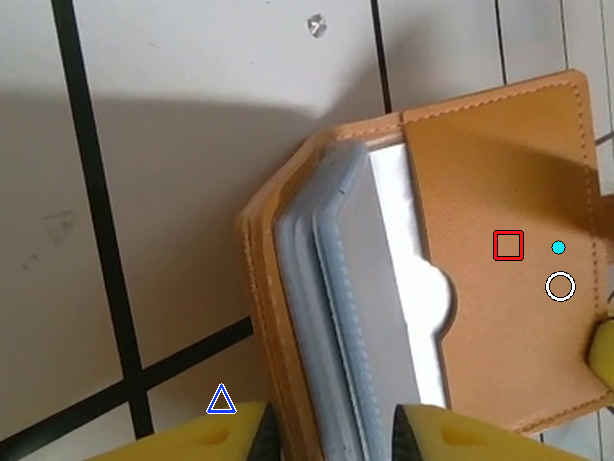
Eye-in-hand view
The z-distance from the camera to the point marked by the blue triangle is 12.9 cm.
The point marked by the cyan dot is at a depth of 18.1 cm.
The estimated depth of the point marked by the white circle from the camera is 18.4 cm.
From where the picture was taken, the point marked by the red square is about 17.6 cm away.
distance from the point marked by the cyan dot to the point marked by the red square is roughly 1.7 cm
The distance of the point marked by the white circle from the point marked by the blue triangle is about 10.8 cm.
